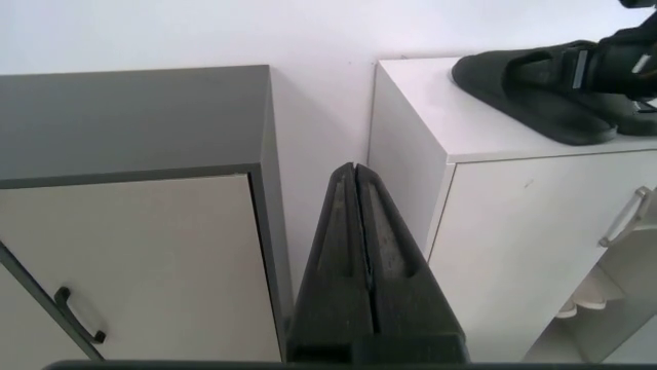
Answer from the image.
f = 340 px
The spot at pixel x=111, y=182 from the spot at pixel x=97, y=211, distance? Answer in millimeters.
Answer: approximately 38 mm
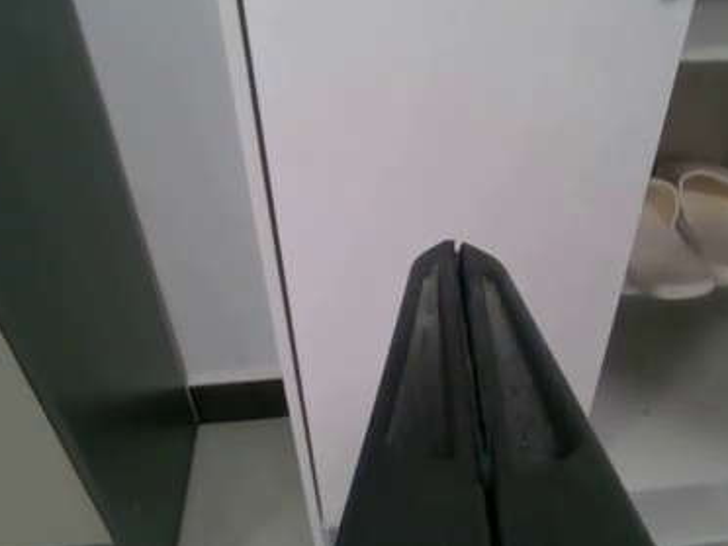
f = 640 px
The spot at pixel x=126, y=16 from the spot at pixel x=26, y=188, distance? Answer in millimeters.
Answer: approximately 204 mm
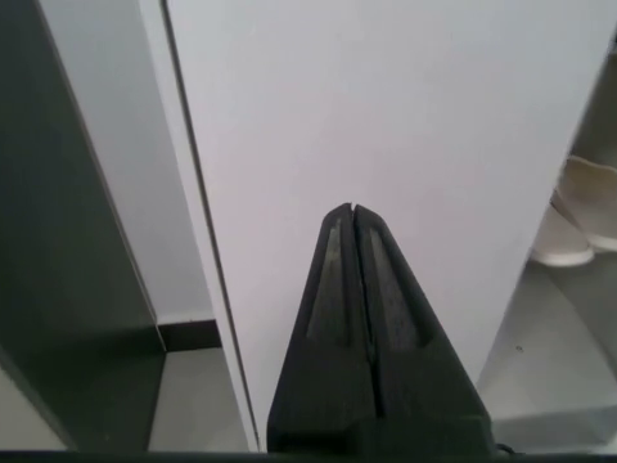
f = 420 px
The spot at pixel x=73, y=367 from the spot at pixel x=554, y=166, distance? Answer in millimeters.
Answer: approximately 487 mm
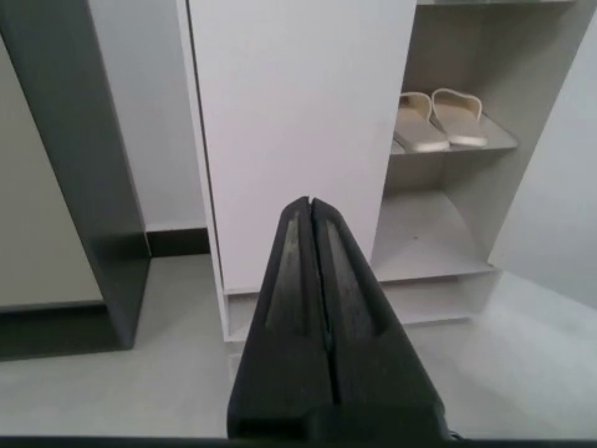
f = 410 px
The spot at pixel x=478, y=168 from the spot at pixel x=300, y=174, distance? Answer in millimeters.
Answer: approximately 382 mm
